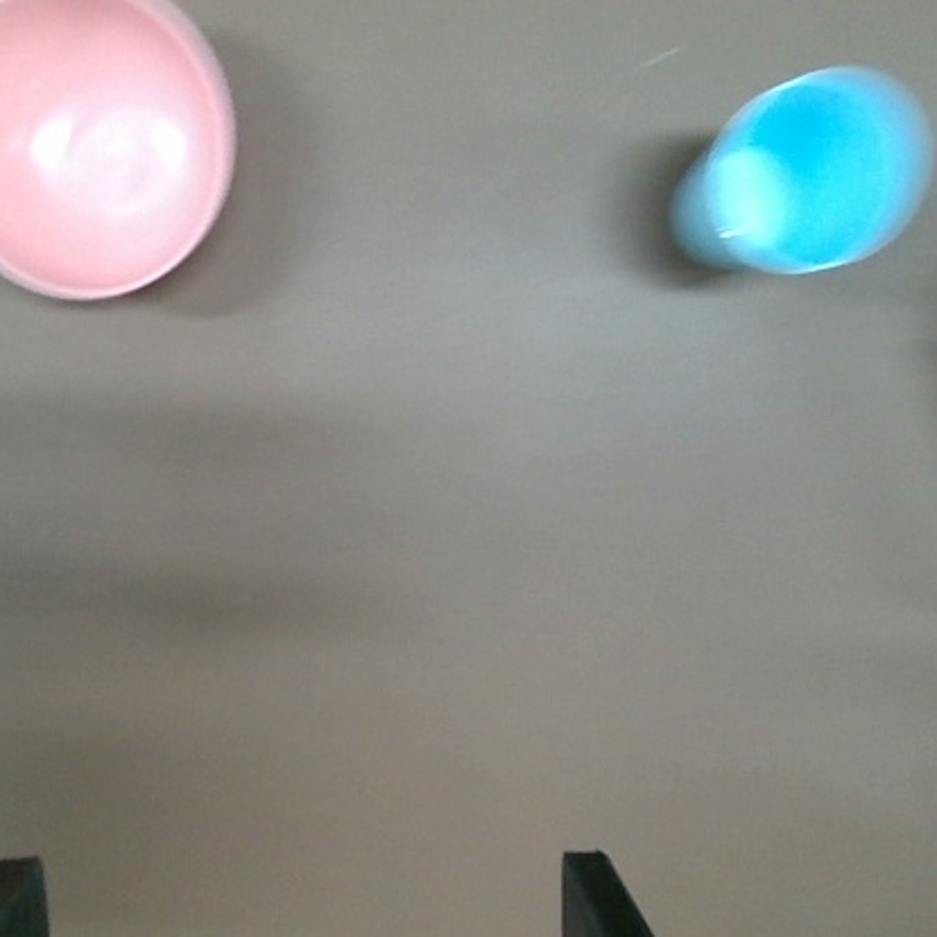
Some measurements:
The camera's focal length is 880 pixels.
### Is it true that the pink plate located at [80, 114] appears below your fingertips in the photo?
No.

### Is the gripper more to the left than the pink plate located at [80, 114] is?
no

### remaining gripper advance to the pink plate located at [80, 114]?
That'd be 28.2cm.

